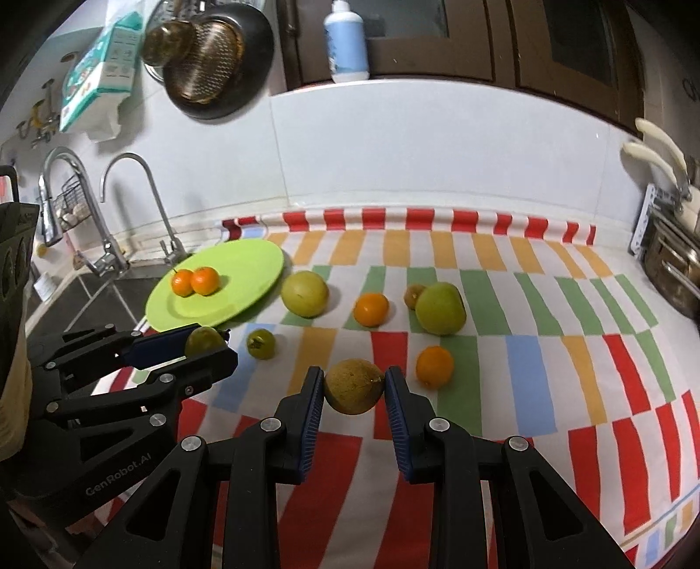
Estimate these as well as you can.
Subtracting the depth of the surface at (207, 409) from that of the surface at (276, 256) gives 15.7 centimetres.
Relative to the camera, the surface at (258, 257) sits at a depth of 38.4 centimetres.
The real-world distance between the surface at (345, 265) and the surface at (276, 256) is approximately 9.8 centimetres.
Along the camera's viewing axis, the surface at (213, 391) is 22.2 centimetres out.
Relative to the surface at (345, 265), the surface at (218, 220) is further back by 11.4 centimetres.
